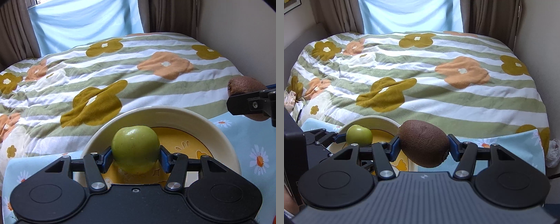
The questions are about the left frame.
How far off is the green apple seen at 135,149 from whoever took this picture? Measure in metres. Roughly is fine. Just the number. 0.12
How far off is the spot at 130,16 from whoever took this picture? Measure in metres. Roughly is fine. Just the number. 1.02
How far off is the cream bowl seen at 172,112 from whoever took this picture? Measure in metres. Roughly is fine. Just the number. 0.17
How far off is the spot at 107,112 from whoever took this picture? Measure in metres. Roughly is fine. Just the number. 0.46
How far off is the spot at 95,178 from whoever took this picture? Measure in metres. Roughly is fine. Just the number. 0.07
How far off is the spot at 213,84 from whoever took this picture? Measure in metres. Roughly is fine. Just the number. 0.50
